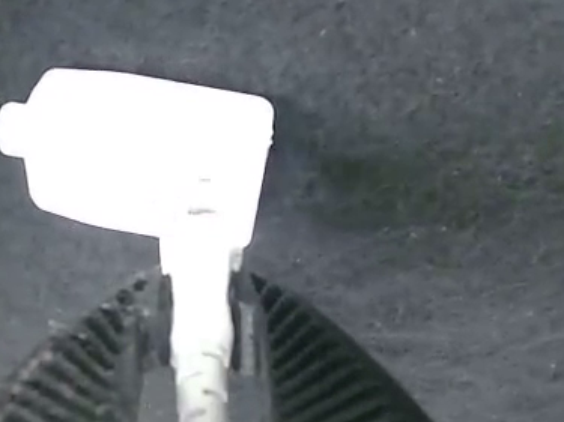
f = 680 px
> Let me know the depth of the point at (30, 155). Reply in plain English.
The distance from the camera to the point at (30, 155) is 14 cm.
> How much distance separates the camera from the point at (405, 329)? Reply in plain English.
Relative to the camera, the point at (405, 329) sits at a depth of 18 cm.
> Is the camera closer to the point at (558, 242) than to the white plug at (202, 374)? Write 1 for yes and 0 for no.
0
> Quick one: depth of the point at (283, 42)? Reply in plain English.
The distance between the lens and the point at (283, 42) is 13 cm.
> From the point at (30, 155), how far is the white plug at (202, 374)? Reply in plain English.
Measured point to point, the point at (30, 155) and the white plug at (202, 374) are 6 cm apart.
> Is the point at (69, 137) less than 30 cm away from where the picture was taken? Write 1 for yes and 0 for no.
1
